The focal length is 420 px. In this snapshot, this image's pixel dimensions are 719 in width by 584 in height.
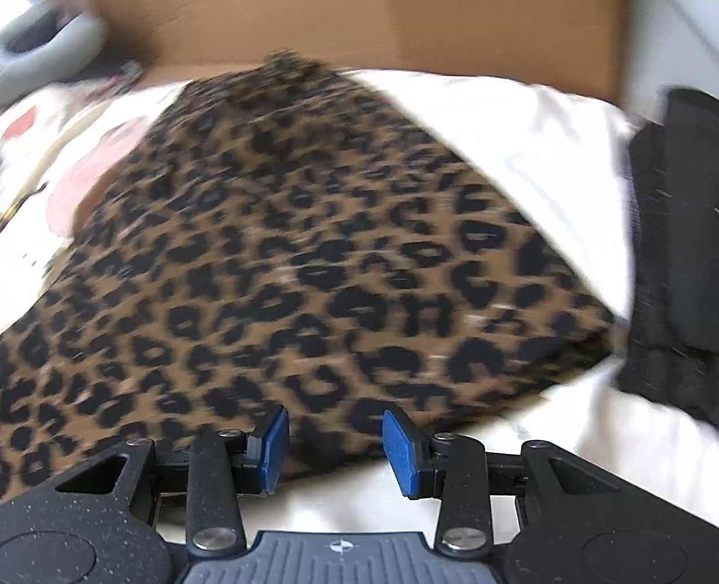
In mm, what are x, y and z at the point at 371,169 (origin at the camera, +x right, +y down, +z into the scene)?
(8, -80, 267)

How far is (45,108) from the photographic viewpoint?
47.6 centimetres

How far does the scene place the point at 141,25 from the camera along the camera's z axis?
0.58 metres

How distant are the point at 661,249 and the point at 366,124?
0.721ft

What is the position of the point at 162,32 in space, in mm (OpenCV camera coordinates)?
(-340, -466, 583)

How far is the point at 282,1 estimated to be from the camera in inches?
17.48

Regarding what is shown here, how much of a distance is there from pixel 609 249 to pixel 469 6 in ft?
0.95

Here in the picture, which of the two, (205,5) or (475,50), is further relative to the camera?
(205,5)

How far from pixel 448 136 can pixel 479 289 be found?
0.549 feet

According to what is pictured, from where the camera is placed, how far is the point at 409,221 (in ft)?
0.74

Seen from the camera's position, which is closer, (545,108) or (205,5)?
(545,108)

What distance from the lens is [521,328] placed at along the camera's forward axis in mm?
172

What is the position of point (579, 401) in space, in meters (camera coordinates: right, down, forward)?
(0.094, 0.045, 0.157)

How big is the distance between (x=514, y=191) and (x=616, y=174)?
78 millimetres

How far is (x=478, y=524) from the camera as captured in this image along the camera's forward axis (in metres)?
0.06

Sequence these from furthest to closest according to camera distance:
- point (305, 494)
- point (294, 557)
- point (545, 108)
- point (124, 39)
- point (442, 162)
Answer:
1. point (124, 39)
2. point (545, 108)
3. point (442, 162)
4. point (305, 494)
5. point (294, 557)

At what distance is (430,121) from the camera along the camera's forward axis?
322 mm

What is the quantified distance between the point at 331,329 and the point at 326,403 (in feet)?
0.12

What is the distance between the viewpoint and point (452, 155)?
0.26 meters

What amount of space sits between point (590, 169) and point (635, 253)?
0.267 ft

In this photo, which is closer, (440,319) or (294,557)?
(294,557)

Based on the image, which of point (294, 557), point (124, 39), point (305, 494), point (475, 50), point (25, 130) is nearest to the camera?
point (294, 557)

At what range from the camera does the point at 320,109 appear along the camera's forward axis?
30.9 cm
